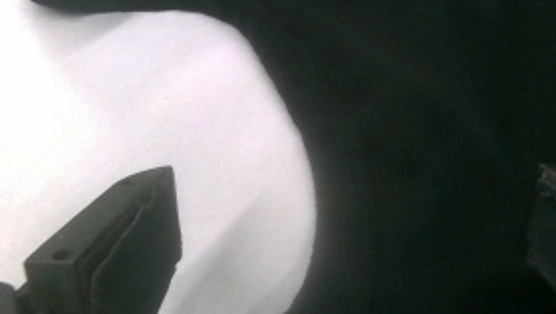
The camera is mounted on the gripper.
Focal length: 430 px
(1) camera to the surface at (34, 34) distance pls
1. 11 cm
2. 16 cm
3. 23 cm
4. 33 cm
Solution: 2.
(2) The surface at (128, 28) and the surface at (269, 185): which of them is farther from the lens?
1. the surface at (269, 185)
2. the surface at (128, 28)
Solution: 2.
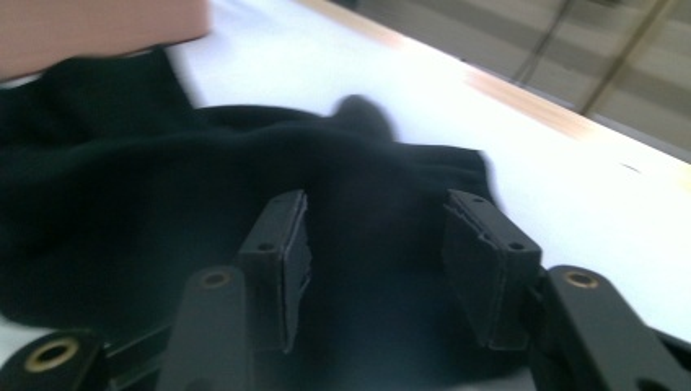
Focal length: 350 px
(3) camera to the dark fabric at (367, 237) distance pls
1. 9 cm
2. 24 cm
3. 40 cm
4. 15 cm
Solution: 4.
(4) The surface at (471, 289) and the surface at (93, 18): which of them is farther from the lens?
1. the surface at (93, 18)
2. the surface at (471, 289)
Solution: 1.
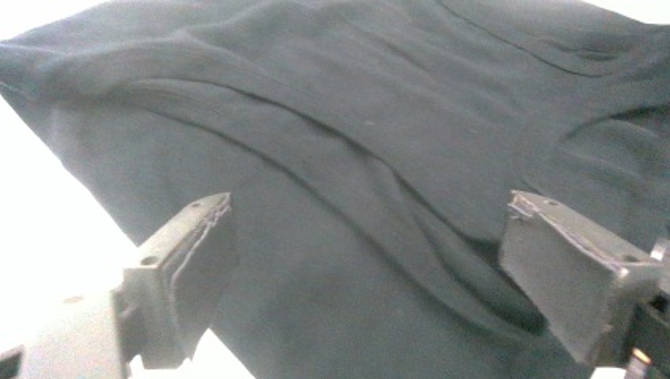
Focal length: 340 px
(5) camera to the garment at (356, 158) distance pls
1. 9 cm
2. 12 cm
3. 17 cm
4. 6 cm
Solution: 3.
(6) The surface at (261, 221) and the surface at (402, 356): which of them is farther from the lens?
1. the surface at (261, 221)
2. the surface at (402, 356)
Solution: 1.
